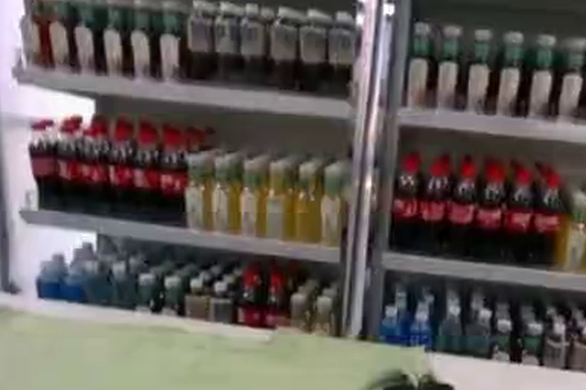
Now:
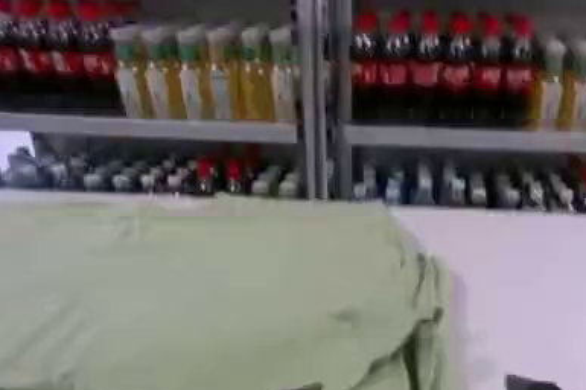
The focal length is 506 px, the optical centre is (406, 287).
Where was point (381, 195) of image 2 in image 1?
[411, 319]
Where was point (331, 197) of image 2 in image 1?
[363, 319]
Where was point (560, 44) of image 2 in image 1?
[585, 196]
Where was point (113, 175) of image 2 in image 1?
[166, 276]
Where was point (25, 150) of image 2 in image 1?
[89, 245]
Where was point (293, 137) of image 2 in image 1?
[335, 258]
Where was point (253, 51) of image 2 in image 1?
[308, 181]
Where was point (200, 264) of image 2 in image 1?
out of view
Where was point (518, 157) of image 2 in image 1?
[543, 290]
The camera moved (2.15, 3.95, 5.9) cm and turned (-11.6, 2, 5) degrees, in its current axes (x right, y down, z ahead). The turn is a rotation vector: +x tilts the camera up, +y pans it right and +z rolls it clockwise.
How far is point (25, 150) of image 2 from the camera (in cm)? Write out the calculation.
In image 1: (89, 245)
Lens distortion: too large to triangulate
Estimated depth ≈ 141.0 cm
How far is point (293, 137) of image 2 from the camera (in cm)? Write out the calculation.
In image 1: (335, 258)
Lens distortion: small
Without the rotation = (335, 258) rotated by (11.6, -2, -5) degrees = (307, 160)
Disparity in y = 160 - 137 = 23 px
Pixels from centre = 160 - 287 = -127 px
Depth = (focal length * move down - pixels from centre * move ahead) / disparity = (506 * 3.95 - (-127) * 5.9) / 23 = (1998.7 - (-749.3)) / 23 = 2748 / 23 = 119.5 cm
